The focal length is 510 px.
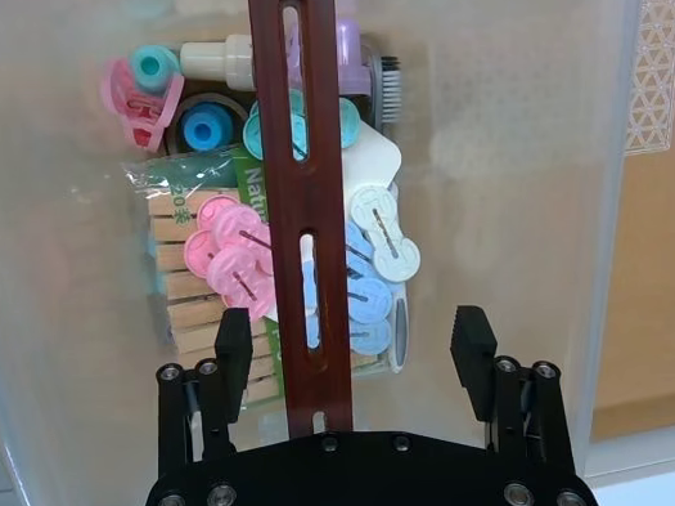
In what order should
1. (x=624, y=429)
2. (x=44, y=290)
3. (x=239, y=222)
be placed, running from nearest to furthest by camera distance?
(x=239, y=222), (x=44, y=290), (x=624, y=429)

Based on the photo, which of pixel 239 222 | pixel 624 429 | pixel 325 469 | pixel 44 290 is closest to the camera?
pixel 325 469

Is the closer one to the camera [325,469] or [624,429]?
[325,469]

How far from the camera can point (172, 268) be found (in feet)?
0.857

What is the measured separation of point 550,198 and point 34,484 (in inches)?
15.23

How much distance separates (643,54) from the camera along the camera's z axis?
31.1 cm

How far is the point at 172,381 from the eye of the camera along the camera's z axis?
146mm

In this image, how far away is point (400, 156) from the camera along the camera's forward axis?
10.81 inches

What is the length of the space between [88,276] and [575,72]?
1.029ft

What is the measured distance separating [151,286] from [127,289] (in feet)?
0.046

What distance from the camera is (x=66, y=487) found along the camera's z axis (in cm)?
32.8

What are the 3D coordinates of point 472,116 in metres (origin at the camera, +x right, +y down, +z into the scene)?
(0.079, -0.080, 0.304)

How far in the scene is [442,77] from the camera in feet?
0.960

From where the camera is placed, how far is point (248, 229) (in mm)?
245

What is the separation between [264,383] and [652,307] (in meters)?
0.282

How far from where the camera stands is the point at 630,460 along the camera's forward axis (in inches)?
15.07

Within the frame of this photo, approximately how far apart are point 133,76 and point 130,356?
0.170 meters

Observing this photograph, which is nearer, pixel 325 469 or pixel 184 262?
pixel 325 469

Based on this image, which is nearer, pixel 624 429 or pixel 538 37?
pixel 538 37

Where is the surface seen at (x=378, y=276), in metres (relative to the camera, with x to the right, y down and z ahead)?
(0.022, 0.012, 0.268)

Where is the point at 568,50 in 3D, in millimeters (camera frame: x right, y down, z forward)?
(134, -117, 301)

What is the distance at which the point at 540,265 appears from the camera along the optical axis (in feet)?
1.126

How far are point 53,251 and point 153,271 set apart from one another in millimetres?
58
